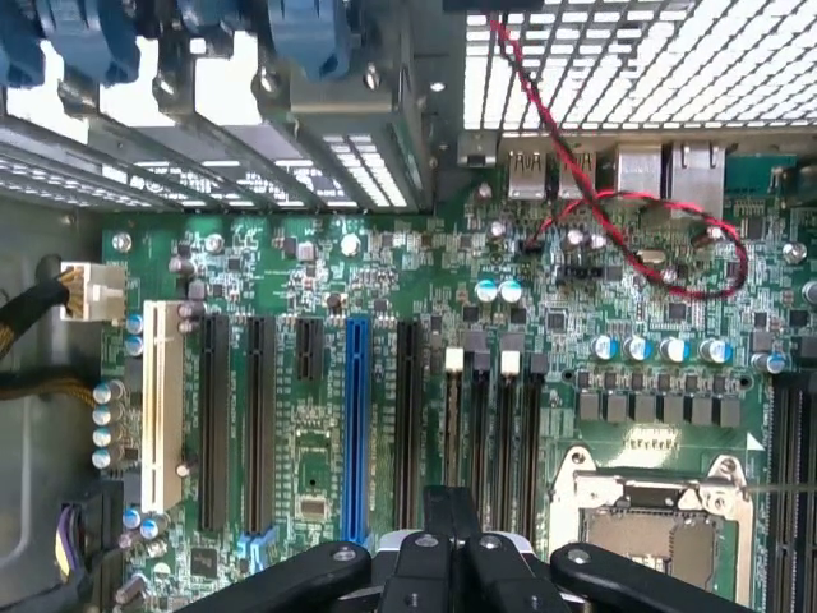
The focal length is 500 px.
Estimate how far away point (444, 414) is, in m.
0.204
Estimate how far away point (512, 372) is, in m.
0.184
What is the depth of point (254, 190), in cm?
17.8
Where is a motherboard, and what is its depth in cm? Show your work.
Position in the image: (310, 369)
Edges: (103, 385), (771, 383)
Size in pixels = sqrt((771 - 103)^2 + (385 - 383)^2) = 668 px
True size ≈ 27.1 cm
Depth = focal length * true size / size in pixels = 500 * 27.1 / 668 = 20.3 cm
